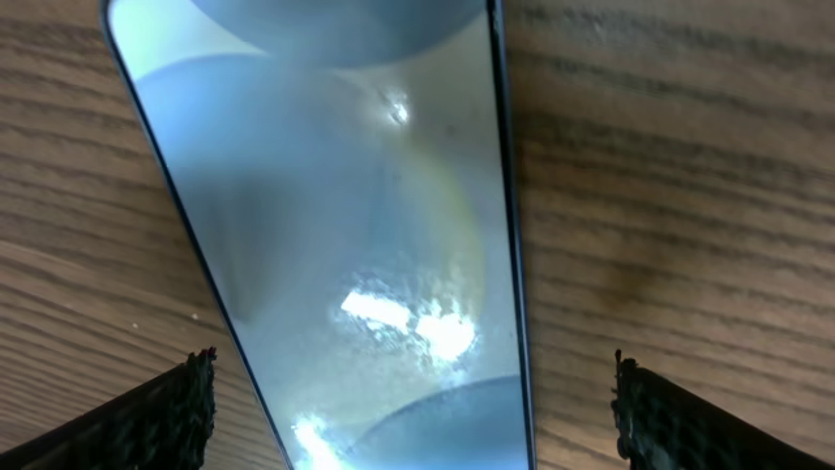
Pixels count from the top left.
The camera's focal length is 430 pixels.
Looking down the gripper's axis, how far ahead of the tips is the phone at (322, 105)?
Something like 0.017 meters.
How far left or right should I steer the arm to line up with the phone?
It's 0.018 meters left.
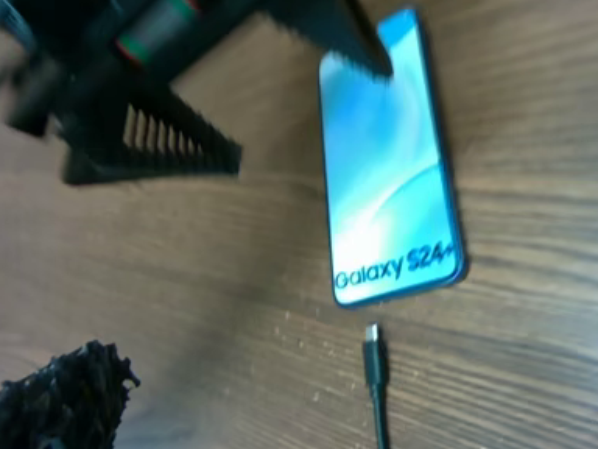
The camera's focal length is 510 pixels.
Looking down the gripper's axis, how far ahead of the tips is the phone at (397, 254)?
Something like 0.138 meters.
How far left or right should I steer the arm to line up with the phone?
It's 0.011 meters right.
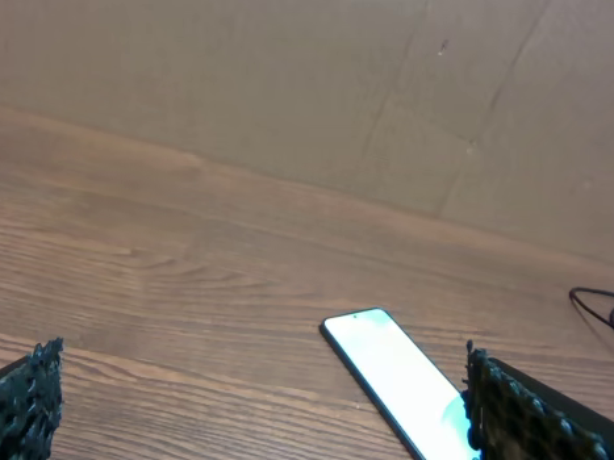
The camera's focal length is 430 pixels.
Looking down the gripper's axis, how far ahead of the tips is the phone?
Something like 0.160 meters.
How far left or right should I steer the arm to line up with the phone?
It's 0.114 meters right.
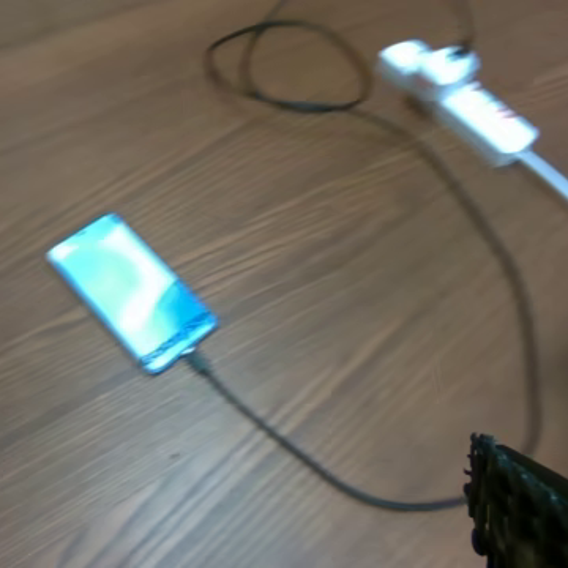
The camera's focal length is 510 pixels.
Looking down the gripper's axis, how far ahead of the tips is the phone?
Something like 0.350 meters.
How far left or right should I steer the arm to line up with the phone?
It's 0.105 meters left.
